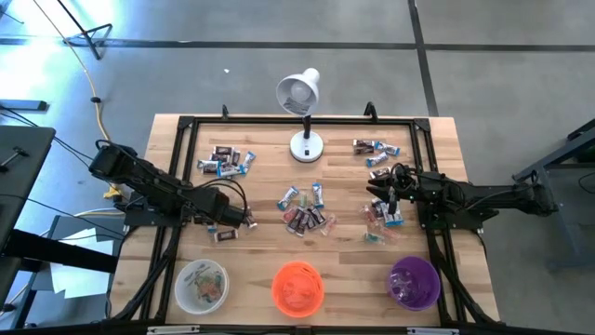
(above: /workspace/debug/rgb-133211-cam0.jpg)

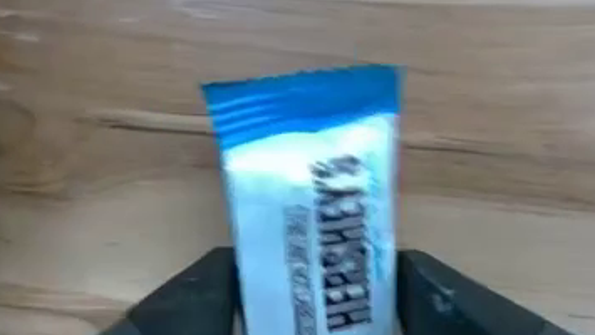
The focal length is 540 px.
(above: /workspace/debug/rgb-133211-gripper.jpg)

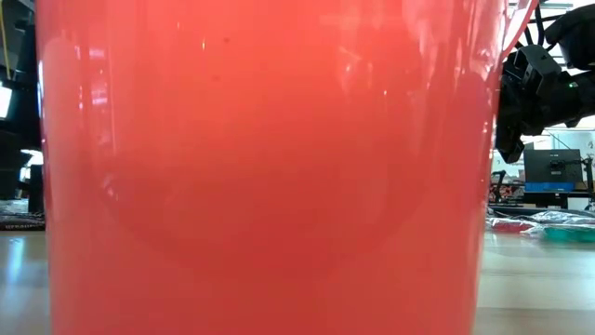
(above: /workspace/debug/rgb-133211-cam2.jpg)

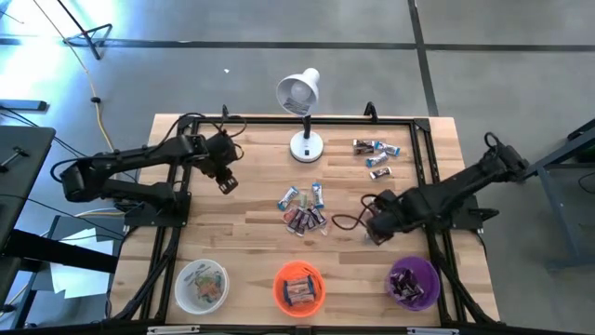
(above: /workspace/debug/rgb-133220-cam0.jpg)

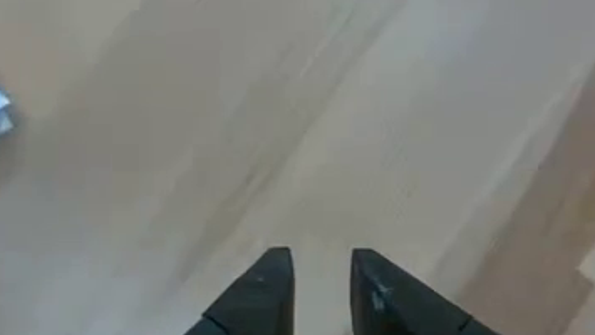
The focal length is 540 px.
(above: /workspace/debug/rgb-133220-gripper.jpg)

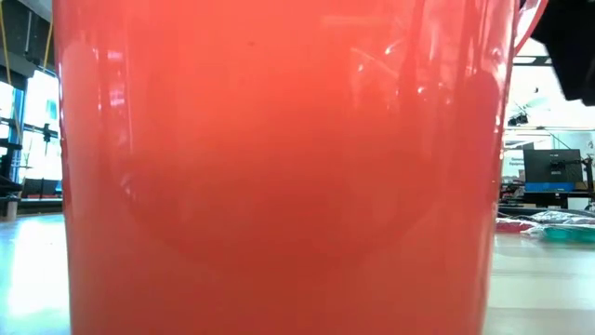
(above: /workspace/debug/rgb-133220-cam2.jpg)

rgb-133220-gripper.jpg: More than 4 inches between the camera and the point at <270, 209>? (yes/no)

Yes.

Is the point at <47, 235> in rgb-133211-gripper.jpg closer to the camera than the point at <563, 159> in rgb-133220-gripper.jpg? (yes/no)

Yes.

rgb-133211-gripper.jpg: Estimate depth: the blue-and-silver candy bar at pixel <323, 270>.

3.5 inches.

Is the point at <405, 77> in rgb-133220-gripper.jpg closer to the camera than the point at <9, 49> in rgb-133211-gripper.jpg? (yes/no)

No.

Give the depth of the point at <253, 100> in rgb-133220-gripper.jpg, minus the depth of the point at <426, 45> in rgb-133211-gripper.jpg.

3.5 inches.

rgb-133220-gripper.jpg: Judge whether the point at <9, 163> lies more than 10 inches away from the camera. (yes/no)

No.

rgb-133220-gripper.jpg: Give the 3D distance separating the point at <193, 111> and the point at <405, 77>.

2.9 inches.

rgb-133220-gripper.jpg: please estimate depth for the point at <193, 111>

7.2 inches.

